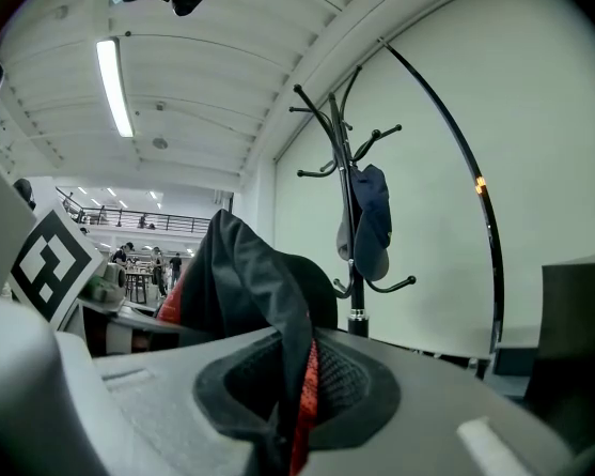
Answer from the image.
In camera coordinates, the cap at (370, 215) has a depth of 0.30 metres.
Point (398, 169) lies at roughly 0.64 metres from the camera.
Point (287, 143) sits 1.80 metres from the camera.
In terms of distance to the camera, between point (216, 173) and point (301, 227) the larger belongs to point (216, 173).
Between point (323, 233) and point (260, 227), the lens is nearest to point (323, 233).
